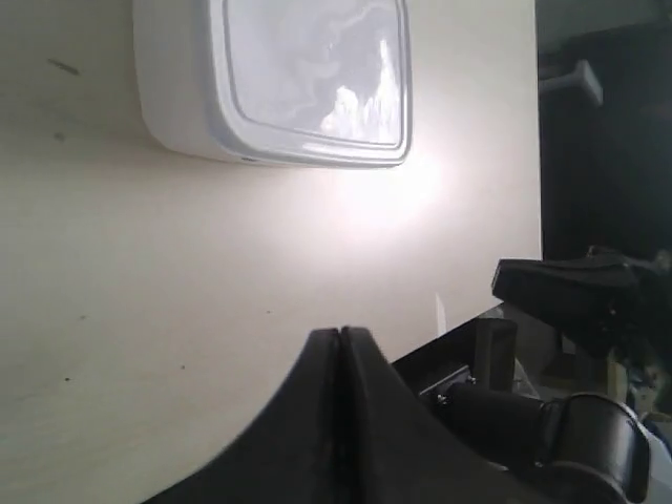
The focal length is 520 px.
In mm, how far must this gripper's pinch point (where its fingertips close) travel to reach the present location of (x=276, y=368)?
237

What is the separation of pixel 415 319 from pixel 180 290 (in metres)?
0.28

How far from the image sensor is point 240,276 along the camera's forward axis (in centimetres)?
31.8

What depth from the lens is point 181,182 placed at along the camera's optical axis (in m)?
0.28

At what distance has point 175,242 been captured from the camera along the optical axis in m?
0.28

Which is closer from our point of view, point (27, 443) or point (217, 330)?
point (27, 443)

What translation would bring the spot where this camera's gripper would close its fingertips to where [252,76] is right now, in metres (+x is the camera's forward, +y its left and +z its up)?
(0.115, 0.039, 0.101)

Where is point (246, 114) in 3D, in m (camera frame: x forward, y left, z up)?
(0.230, 0.039, 0.050)

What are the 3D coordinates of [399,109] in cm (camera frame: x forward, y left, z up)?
(35.7, -4.5, 8.2)

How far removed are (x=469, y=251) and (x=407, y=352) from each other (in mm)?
175

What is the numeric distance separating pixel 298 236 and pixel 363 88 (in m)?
0.11

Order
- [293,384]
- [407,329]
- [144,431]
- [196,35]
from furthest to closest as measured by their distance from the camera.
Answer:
[407,329], [144,431], [196,35], [293,384]

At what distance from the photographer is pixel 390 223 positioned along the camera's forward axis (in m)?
0.46

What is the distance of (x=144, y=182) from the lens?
0.27 m

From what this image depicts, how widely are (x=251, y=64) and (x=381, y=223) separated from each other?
24.1 cm

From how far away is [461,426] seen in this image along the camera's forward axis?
0.45 m

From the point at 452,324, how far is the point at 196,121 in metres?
0.42

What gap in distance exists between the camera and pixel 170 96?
0.24 meters

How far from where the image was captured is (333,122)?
0.942ft

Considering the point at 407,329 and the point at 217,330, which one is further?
the point at 407,329

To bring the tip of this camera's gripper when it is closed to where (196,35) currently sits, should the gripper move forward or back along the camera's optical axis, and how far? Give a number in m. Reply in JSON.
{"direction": "forward", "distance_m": 0.100}

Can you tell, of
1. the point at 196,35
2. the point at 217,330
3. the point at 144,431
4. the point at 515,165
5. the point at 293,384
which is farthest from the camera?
the point at 515,165

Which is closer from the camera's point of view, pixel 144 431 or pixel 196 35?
pixel 196 35

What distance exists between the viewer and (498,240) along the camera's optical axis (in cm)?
68.8

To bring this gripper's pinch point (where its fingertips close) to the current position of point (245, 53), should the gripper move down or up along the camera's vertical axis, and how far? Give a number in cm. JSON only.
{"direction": "up", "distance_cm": 11.0}

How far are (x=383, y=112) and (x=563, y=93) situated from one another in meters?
1.15

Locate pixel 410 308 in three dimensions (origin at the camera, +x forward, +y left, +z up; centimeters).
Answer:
(49.2, -7.2, -7.6)
